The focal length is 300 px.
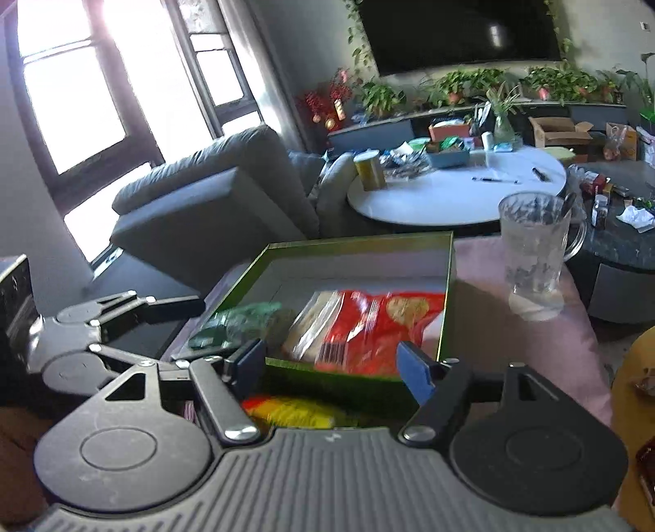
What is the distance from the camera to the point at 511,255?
0.29 m

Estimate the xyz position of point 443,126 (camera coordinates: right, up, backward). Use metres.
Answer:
(0.450, 0.582, -1.051)

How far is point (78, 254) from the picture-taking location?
0.84 meters

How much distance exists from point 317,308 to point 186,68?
6.373 feet

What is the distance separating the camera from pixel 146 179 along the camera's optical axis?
0.68 m

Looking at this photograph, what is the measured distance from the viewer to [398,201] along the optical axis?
0.84 meters

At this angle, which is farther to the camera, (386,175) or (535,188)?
(386,175)

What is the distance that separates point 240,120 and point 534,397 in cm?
235.0

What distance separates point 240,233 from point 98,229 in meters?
0.87

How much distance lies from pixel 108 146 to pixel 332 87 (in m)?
1.69

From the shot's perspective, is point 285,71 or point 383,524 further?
point 285,71

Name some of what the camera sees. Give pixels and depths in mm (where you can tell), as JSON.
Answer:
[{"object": "box", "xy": [444, 286]}, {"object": "grey sofa", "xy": [213, 204], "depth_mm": 575}, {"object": "red packet", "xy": [368, 327], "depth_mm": 264}, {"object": "green packet", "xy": [242, 323], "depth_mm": 311}, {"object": "glass mug", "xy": [531, 249]}]

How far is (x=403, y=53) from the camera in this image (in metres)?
1.85

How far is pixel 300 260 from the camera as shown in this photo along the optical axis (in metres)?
0.45

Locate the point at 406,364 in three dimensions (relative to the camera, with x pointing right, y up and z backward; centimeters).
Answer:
(3.0, -3.7, -11.5)

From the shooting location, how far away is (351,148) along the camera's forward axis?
2240 millimetres

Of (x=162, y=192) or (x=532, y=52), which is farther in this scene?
(x=532, y=52)

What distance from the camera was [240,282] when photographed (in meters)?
0.40
